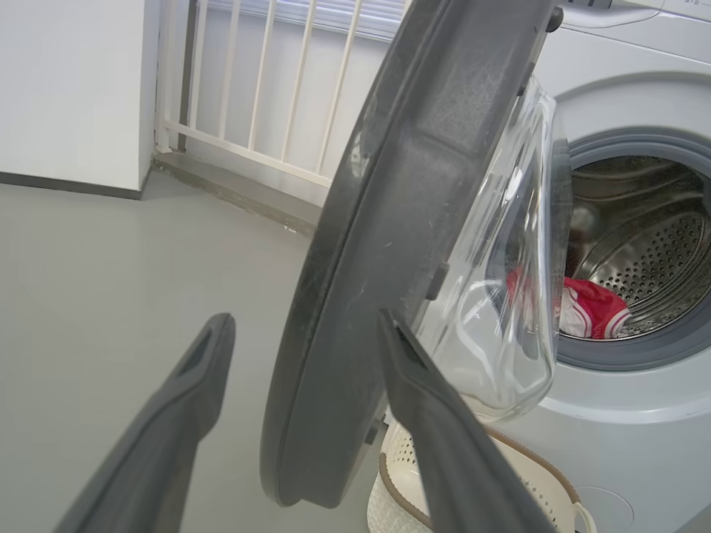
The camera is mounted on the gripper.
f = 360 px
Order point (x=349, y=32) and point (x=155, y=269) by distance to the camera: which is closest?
Point (x=155, y=269)
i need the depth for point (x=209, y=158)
About 147.8 cm
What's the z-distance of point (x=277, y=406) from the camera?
About 13.1 cm
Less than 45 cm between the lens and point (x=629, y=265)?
No
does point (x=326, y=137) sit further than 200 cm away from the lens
No
